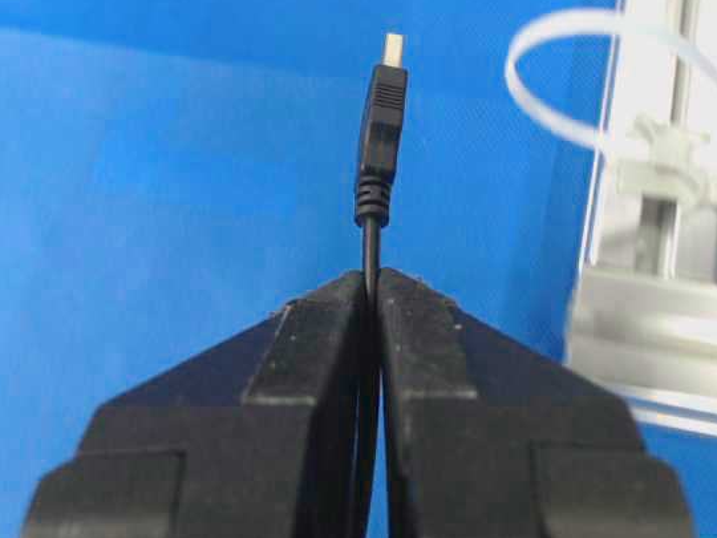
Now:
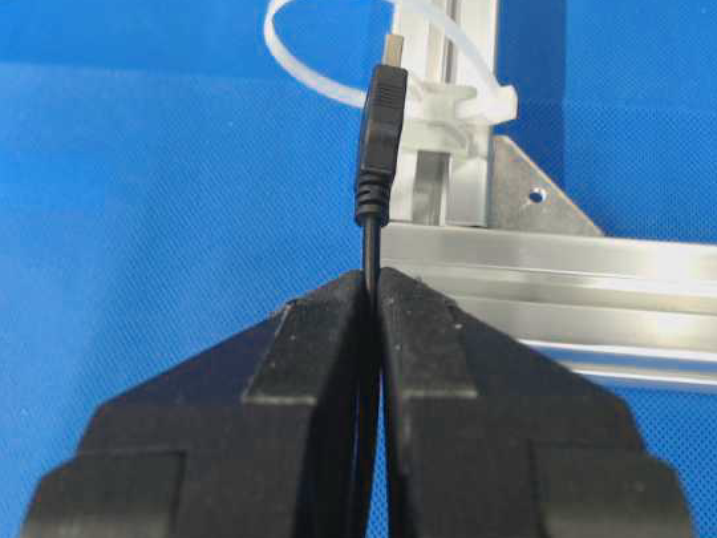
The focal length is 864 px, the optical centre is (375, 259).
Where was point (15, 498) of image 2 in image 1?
hidden
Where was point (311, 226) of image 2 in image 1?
[506, 258]
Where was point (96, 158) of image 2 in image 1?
[285, 166]
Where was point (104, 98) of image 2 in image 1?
[295, 104]
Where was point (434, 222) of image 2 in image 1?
[651, 271]
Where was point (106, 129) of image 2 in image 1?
[297, 136]
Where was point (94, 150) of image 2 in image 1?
[284, 157]
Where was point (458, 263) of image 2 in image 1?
[682, 322]
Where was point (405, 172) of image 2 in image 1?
[628, 216]
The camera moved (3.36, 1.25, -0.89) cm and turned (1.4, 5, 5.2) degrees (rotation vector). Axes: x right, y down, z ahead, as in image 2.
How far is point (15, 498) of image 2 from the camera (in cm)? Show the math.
Match in image 1: hidden, so can't triangulate
Estimated depth ≈ 21.9 cm
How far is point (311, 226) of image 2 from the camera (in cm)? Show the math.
Match in image 1: (506, 258)
Lens distortion: small
Without the rotation = (506, 258) rotated by (-1.4, -5, -5.2) degrees = (430, 271)
Parallax in x = 430 − 311 = 119 px
Pixels from centre = 430 − 375 = 55 px
Depth = (focal length × move right − pixels from centre × move ahead) / parallax = (864 × 3.36 − 55 × (-0.89)) / 119 = (2903.04 − (-48.95)) / 119 = 2951.99 / 119 = 24.8 cm
